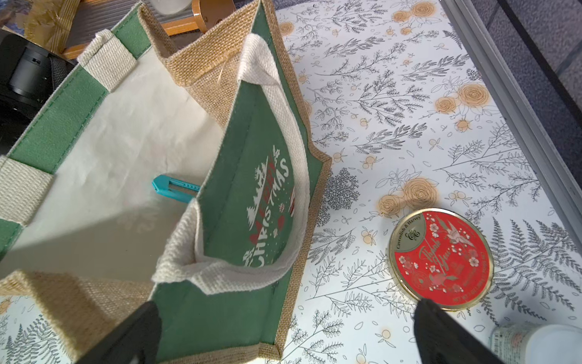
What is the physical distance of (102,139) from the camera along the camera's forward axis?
0.235 meters

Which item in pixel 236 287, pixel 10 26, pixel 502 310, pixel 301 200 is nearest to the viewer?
pixel 236 287

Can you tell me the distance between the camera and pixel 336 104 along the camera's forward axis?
17.01 inches

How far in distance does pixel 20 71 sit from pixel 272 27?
0.272m

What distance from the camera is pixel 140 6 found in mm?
225

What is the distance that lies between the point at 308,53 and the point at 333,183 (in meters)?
0.258

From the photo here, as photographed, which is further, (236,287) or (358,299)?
(358,299)

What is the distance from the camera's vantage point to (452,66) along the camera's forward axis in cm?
42.1

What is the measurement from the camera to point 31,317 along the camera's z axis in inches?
15.00

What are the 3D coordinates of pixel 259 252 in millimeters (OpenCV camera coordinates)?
(-28, 57, 229)

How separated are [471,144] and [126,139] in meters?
0.436

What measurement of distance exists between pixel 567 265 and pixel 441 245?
0.475 ft

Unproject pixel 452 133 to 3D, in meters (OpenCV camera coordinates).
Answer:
(0.234, -0.066, 0.379)

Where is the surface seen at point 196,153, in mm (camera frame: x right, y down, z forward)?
(-129, -37, 347)

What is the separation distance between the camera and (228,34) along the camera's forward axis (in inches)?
8.10

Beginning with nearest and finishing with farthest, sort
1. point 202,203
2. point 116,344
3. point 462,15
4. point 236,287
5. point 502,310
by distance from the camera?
point 116,344, point 202,203, point 236,287, point 502,310, point 462,15

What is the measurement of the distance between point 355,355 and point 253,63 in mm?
301

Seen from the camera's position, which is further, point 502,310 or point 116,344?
point 502,310

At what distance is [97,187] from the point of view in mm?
236

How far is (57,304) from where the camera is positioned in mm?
126

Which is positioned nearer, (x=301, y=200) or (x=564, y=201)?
(x=301, y=200)

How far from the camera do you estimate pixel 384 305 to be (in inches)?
12.31

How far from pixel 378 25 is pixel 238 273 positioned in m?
0.503
